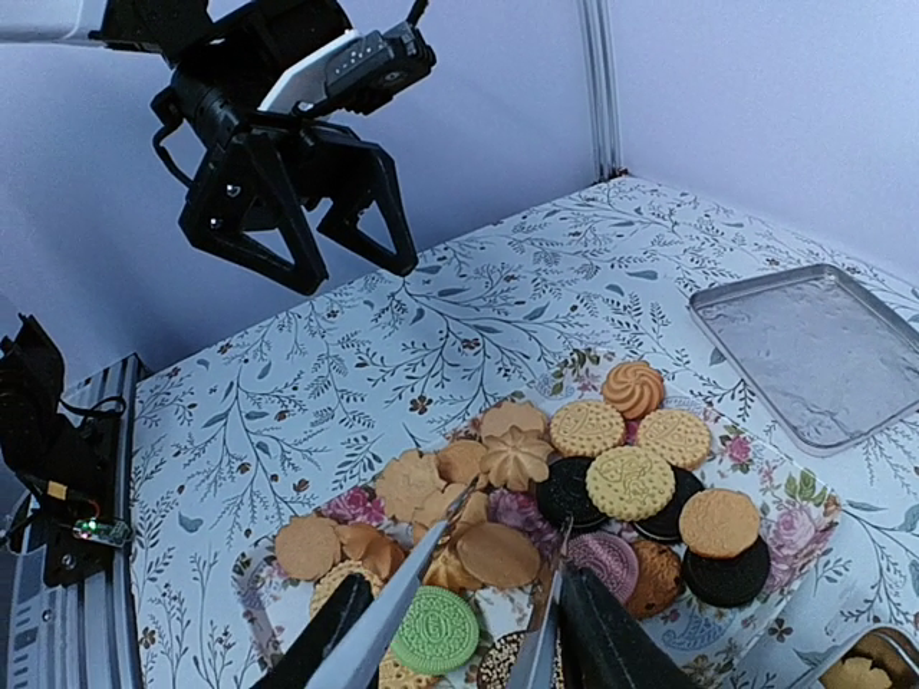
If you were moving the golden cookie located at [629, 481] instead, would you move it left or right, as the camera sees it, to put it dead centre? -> left
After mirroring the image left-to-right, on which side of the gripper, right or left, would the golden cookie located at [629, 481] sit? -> left
